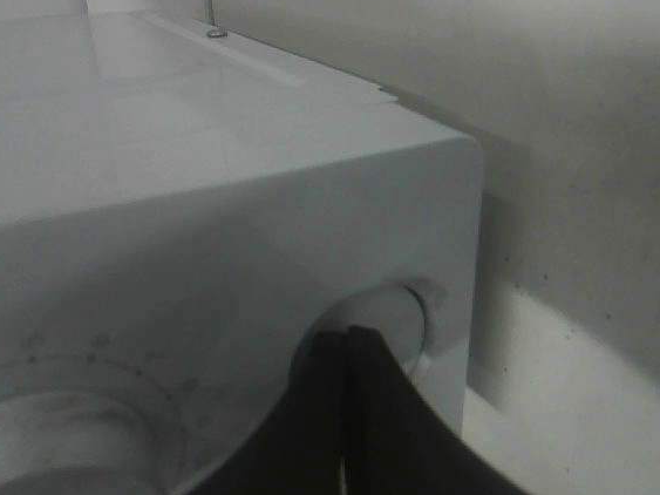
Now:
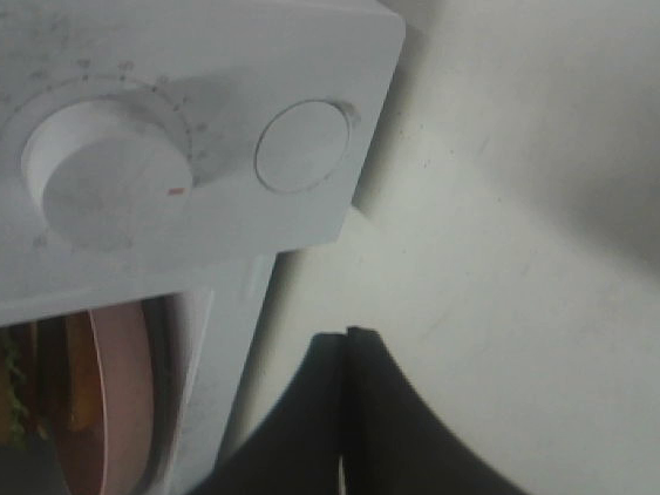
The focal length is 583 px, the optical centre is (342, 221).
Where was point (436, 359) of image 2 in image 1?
out of view
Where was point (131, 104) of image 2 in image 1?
[55, 395]
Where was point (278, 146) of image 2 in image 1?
hidden
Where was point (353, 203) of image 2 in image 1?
[472, 386]
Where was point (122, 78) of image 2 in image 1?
[30, 360]
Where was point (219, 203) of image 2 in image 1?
hidden
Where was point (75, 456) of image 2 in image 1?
out of view
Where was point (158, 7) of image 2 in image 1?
[58, 243]
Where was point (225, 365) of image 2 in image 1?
out of view
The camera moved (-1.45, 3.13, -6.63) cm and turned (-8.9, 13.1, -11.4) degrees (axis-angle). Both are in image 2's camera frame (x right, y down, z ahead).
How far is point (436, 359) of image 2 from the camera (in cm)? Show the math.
Match in image 1: out of view, so can't triangulate
Estimated depth ≈ 22.1 cm
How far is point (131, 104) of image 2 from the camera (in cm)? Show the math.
Match in image 1: (55, 395)
Lens distortion: small
Without the rotation = (55, 395) rotated by (8.9, -13.1, 11.4) degrees = (-148, 239)
Shift in x = -148 - 131 = -279 px
Pixels from centre = -148 - 342 = -490 px
Depth = (focal length × move right - pixels from centre × move ahead) / shift = (583 × (-1.45) - (-490) × (-6.63)) / (-279) = (-845.35 - 3248.7) / (-279) = -4094.05 / (-279) = 14.7 cm
